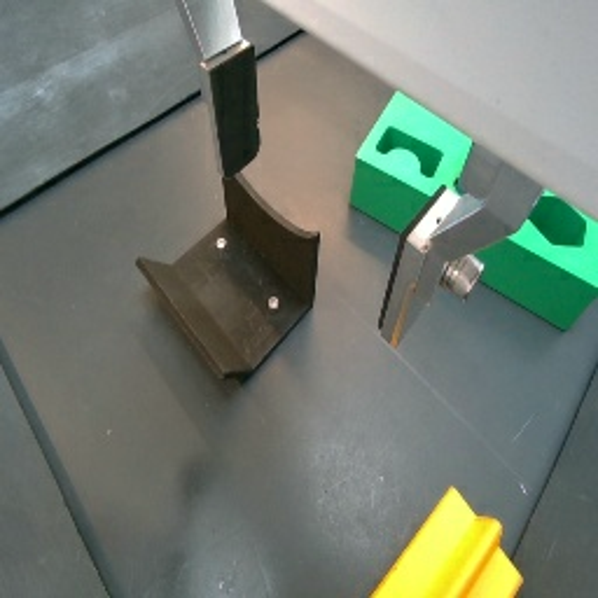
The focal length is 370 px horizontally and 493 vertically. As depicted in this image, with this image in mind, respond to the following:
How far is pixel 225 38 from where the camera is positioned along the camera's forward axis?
144 millimetres

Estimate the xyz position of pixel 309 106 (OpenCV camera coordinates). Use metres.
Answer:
(0.023, -0.194, 0.487)

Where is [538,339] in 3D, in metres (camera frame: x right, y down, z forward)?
(0.226, 0.028, 0.332)

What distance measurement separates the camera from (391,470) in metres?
0.278

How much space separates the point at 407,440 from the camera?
0.947 ft

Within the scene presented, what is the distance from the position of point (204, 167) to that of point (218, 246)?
107 mm

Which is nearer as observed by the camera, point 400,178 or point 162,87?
point 400,178

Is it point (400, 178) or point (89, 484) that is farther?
point (400, 178)

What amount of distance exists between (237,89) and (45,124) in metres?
0.363

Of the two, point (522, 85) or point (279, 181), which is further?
point (279, 181)

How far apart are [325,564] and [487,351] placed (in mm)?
198

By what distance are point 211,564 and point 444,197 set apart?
0.234 meters

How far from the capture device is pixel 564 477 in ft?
0.867

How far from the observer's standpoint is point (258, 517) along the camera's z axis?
26.1 centimetres

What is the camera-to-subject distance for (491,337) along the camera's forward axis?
33.3cm

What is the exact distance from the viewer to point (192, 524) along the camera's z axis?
0.848 feet

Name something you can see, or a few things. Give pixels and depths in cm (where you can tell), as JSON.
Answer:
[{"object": "fixture", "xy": [237, 288], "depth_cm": 34.2}, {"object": "board", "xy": [430, 171]}]

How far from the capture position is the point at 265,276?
1.146 feet
